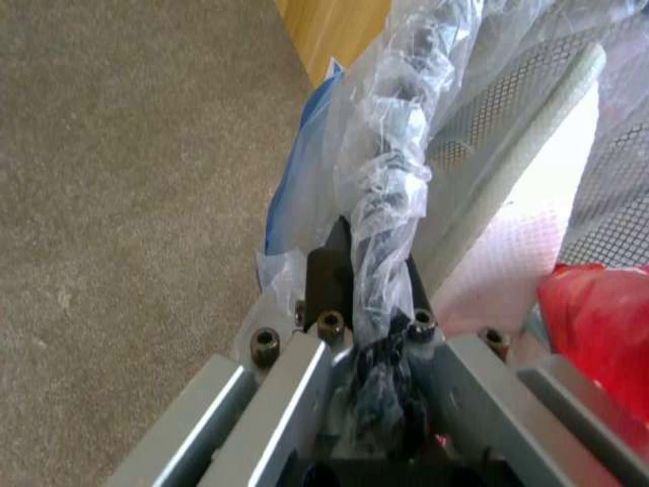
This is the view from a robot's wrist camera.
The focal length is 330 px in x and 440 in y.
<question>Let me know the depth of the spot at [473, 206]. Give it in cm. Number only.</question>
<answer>16.7</answer>
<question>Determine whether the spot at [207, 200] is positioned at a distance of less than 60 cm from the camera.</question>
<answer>Yes</answer>
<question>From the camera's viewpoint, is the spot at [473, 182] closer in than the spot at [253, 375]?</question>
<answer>No</answer>
